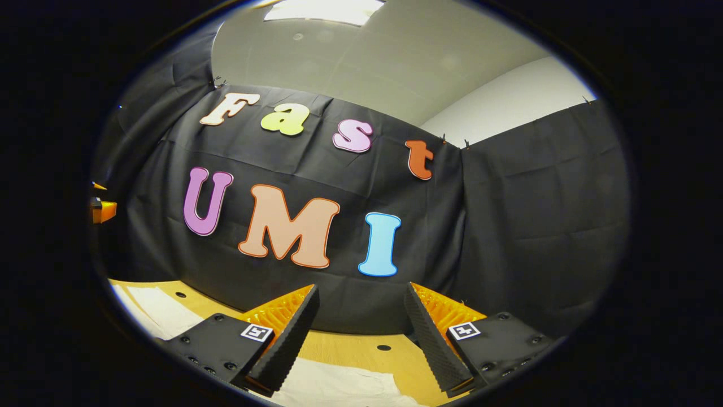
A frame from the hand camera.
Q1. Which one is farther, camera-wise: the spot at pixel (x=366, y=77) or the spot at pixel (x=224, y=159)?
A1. the spot at pixel (x=366, y=77)

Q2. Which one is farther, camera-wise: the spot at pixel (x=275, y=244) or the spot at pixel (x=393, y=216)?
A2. the spot at pixel (x=393, y=216)

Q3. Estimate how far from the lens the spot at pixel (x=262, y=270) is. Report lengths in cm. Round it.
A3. roughly 59 cm

